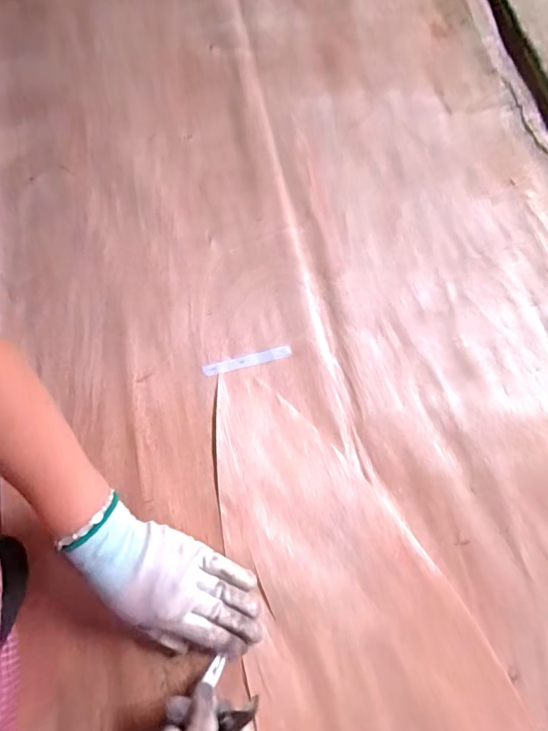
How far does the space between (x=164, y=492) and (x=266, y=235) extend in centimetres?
33.3

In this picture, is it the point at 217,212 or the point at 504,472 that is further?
the point at 217,212

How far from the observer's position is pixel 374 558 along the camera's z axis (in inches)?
16.69

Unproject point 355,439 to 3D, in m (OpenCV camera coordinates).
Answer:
(0.087, 0.080, 0.463)

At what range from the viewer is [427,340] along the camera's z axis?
0.50 meters

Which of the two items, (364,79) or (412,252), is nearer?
(412,252)

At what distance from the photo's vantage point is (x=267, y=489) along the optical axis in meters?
0.44

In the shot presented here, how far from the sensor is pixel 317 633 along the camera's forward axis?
16.06 inches

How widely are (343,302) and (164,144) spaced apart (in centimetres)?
35.5

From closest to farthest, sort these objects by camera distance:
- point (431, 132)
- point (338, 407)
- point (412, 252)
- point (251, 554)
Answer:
1. point (251, 554)
2. point (338, 407)
3. point (412, 252)
4. point (431, 132)

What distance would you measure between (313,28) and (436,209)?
1.126ft

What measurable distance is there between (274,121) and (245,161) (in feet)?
0.23

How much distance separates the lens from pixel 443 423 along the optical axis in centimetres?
47.4

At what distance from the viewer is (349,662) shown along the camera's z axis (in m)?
0.41

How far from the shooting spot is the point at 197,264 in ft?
1.76

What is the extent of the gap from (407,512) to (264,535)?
14.8 cm

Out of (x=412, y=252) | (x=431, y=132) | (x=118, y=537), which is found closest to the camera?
(x=118, y=537)

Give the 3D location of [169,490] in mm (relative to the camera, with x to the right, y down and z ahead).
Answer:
(-113, 133, 447)

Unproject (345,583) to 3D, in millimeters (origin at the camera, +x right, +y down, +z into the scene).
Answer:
(68, 212, 418)

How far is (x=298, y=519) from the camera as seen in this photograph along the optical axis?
43.3cm

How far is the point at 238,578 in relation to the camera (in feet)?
1.34

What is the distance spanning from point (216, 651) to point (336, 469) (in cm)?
20.6

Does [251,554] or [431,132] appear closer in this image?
[251,554]
